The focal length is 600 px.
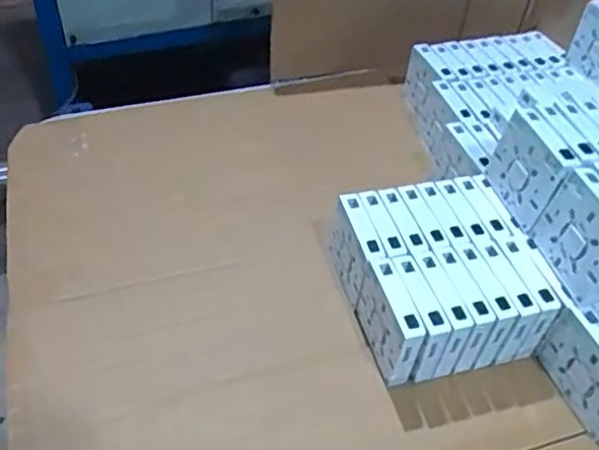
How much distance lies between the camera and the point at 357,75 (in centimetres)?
94.3

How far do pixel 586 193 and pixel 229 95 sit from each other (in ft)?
1.759

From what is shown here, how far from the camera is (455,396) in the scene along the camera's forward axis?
0.576 m

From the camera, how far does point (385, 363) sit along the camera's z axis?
1.903 feet

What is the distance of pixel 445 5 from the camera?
90.8cm

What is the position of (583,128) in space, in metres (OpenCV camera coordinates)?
(0.264, -0.091, 0.583)

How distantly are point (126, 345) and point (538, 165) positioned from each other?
0.436 meters

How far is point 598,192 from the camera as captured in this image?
0.526m

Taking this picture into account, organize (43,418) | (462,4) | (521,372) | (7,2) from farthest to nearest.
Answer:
(7,2), (462,4), (521,372), (43,418)

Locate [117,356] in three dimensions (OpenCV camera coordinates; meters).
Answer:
(-0.181, 0.131, 0.595)

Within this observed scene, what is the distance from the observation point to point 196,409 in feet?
1.861

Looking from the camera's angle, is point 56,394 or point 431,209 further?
point 431,209

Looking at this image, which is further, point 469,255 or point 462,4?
point 462,4

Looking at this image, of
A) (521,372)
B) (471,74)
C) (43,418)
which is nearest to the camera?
(43,418)

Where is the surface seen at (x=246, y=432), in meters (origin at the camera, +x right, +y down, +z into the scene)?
(-0.049, 0.187, 0.554)

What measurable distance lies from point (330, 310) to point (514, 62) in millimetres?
434

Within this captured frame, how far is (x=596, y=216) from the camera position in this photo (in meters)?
0.524

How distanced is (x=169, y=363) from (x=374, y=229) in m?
0.242

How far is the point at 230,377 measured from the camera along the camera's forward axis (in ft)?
1.933

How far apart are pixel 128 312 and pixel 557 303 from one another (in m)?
0.413

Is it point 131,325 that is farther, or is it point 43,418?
point 131,325

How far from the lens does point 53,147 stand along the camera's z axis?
0.841 metres

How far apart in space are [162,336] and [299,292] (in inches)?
5.94
